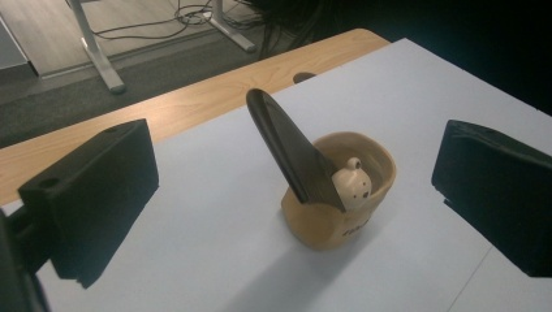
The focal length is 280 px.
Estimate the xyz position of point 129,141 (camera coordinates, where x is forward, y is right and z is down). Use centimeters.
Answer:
(7.4, -3.9, -0.4)

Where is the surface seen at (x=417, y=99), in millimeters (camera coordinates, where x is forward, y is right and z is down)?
(425, 213, -86)

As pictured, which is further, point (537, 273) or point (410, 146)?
point (410, 146)

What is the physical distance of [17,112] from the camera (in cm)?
111.3

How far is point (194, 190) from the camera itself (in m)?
0.279

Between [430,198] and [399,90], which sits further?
[399,90]

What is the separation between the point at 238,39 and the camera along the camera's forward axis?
1.630 metres

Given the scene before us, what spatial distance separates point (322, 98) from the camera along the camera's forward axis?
39.9 cm

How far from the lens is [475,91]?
458 mm

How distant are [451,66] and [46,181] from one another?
598 millimetres

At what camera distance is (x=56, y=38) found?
4.789 ft

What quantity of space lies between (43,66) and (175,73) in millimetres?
590

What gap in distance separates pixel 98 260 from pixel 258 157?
0.255 metres

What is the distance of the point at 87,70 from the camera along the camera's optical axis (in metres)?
1.324

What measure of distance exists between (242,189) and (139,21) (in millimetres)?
1796

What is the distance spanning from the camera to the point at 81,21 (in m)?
1.318

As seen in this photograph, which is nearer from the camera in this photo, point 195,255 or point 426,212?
point 195,255

